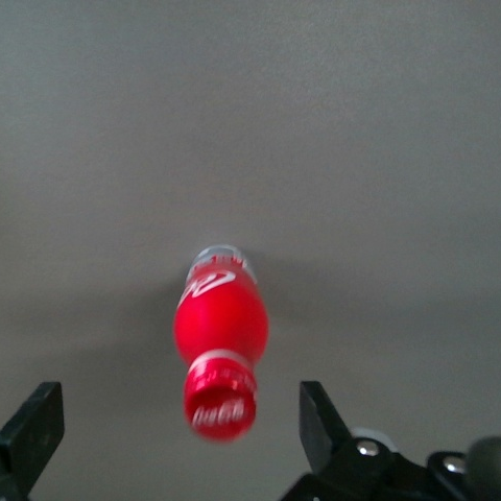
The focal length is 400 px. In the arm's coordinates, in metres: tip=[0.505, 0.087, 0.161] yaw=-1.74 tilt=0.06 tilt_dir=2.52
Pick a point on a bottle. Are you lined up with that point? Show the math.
Bottle: at (220, 329)
Spot straight below the gripper: (176, 389)
Gap right in the picture: about 0.018 m
Gap up in the picture: about 0.014 m
Picture right, in the arm's axes = (cos(yaw), sin(yaw)) = (cos(-1.74), sin(-1.74)) = (-0.168, -0.986)
Picture up, in the arm's axes = (-sin(yaw), cos(yaw)) = (0.986, -0.168)
Move = gap right * picture right + gap up * picture up = 0.018 * (-0.168, -0.986) + 0.014 * (0.986, -0.168) = (0.011, -0.020) m
Target = tip + move = (0.505, 0.087) + (0.011, -0.020) = (0.516, 0.067) m
Distance to move = sqrt(0.011^2 + (-0.020)^2) = 0.023 m
Lined up (within 0.02 m)? 0.023 >= 0.02, so no
